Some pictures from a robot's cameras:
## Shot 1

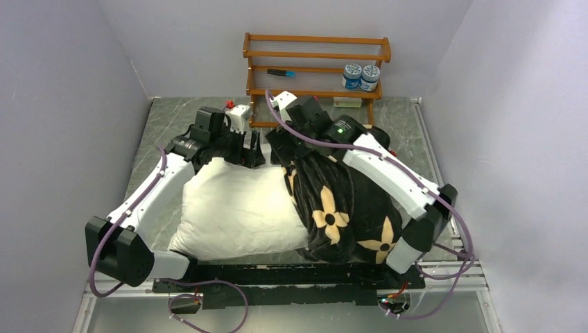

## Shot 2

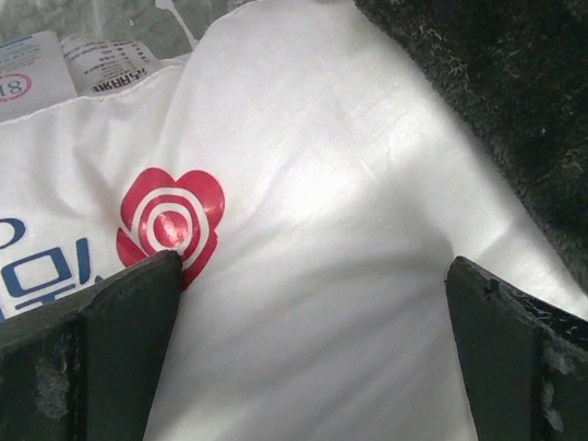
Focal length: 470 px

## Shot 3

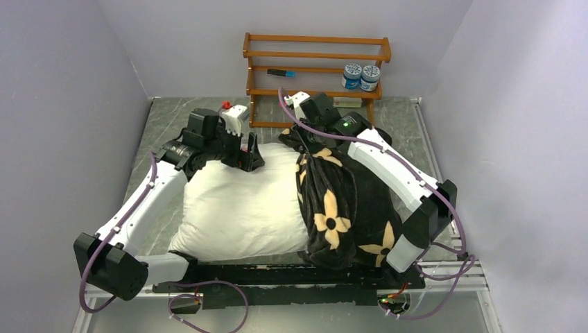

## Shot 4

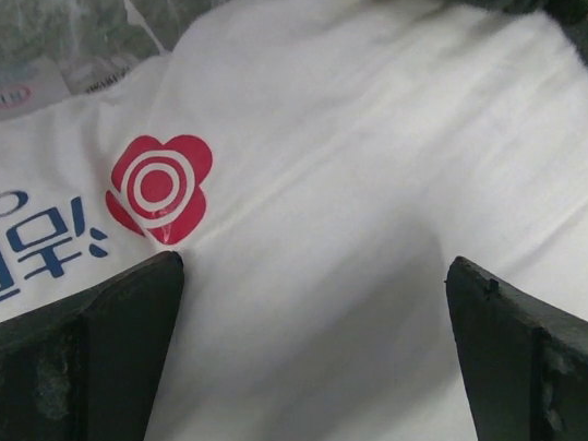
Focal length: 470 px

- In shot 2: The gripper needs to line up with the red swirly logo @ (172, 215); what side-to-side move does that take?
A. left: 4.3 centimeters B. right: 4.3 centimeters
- A. left: 4.3 centimeters
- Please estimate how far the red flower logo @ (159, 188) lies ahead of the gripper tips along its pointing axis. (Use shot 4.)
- 2.1 centimeters
